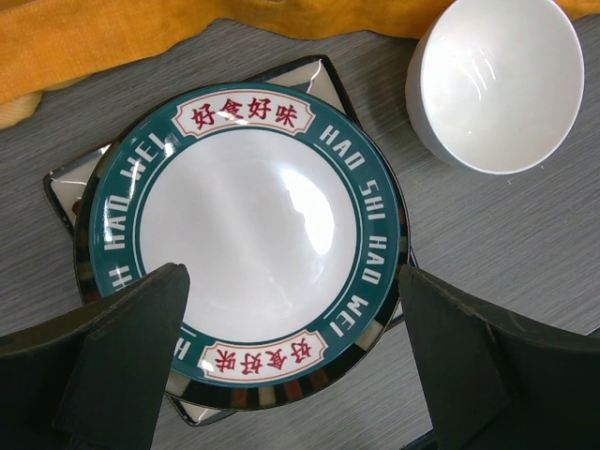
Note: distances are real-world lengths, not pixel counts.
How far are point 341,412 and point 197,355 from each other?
14.3 cm

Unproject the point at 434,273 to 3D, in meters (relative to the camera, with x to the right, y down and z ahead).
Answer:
(0.114, 0.039, 0.313)

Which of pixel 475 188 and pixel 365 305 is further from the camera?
pixel 475 188

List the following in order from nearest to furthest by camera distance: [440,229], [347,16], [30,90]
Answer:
[30,90] → [347,16] → [440,229]

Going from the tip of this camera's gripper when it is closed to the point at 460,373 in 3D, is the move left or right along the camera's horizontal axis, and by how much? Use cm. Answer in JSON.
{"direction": "right", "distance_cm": 4.5}

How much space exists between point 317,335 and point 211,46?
21.8 centimetres

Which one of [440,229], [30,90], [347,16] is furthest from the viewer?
[440,229]

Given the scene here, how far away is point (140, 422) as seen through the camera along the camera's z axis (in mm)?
104

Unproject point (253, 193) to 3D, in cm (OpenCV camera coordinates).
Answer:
(-3.3, -2.3, 25.4)

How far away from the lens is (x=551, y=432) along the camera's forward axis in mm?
66

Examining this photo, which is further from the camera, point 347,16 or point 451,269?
point 451,269

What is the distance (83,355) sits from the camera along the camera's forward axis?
76mm

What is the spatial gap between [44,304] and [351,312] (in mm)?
218

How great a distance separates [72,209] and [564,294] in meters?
0.41

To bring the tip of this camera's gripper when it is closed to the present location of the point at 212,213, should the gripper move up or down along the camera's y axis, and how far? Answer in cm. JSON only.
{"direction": "up", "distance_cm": 2.8}

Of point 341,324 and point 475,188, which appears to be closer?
point 341,324

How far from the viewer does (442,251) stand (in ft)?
1.02

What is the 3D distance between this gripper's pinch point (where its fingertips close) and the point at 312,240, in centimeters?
11.5

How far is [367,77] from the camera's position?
281 mm

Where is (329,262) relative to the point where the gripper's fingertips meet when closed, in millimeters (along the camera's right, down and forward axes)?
(24, 8, 116)

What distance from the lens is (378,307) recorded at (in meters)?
0.26

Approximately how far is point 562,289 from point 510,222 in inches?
3.49

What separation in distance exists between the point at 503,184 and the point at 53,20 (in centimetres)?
34.3

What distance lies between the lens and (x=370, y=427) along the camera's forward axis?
32.0 centimetres

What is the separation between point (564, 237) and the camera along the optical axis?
33.2 centimetres

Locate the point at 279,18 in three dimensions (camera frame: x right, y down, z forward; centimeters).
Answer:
(-1.4, -14.1, 24.7)

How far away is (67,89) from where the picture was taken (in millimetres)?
244
